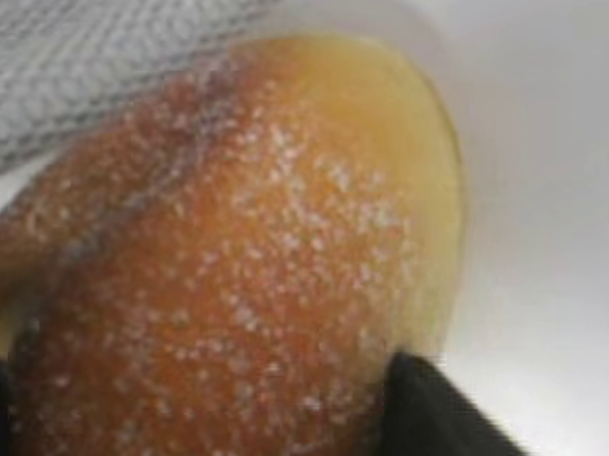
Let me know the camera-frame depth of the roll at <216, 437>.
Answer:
0.100 m from the camera.
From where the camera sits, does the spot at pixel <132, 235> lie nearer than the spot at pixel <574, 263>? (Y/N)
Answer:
Y
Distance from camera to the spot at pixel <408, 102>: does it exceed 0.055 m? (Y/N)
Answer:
Y
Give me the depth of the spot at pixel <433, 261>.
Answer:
The camera is 0.123 m from the spot at pixel <433, 261>.
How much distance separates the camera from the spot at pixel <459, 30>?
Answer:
It's roughly 0.142 m from the lens.
